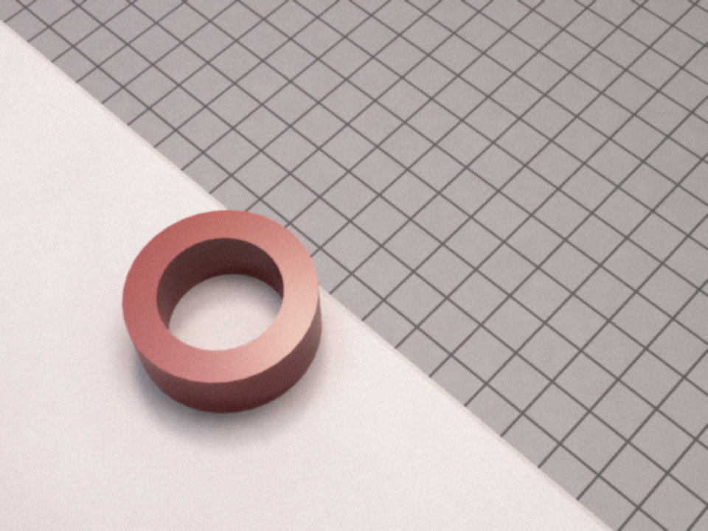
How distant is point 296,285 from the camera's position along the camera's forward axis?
279 millimetres

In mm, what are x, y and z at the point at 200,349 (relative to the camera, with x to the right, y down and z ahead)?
(-37, 20, 270)

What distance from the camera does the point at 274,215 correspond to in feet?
4.21

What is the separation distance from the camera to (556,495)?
27.0 cm

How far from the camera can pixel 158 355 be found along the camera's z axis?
0.27m

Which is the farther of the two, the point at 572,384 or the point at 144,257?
the point at 572,384

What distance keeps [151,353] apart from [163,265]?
0.081 ft

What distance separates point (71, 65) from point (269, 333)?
1.21 m

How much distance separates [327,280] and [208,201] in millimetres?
926

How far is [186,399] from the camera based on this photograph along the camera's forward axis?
279 millimetres

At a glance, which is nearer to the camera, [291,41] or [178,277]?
[178,277]

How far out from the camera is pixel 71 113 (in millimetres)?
332

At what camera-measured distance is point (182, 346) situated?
0.27 m

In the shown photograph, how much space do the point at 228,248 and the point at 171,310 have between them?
23mm

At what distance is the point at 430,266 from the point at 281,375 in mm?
976

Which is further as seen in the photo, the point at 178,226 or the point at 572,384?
the point at 572,384

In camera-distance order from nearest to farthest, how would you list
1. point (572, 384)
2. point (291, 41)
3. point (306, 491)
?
point (306, 491), point (572, 384), point (291, 41)

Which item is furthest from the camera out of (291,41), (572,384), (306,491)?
(291,41)

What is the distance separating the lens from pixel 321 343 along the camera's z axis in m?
0.29

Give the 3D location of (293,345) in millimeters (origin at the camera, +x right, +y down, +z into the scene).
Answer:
(-15, 19, 270)

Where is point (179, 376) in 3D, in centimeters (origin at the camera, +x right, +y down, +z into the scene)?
(-4.2, 2.7, 26.7)

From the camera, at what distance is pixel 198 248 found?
0.945 feet

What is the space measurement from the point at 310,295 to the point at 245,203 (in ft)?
3.37
